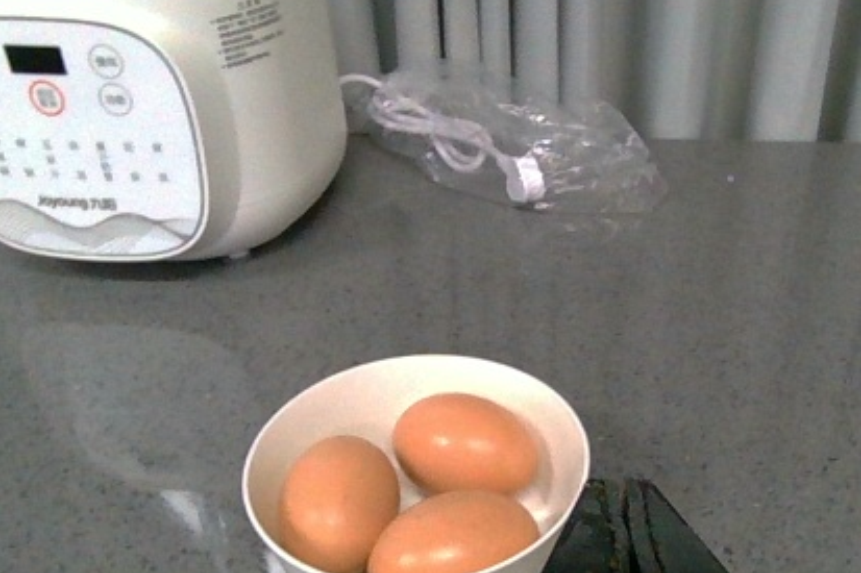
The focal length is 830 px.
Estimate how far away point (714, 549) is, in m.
0.312
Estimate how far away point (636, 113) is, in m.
0.719
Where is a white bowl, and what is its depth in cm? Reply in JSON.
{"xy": [365, 399], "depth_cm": 32.8}
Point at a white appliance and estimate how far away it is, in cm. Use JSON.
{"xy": [124, 55], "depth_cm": 40.1}
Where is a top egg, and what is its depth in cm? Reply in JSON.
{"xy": [457, 440], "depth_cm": 30.6}
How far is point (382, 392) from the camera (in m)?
0.331
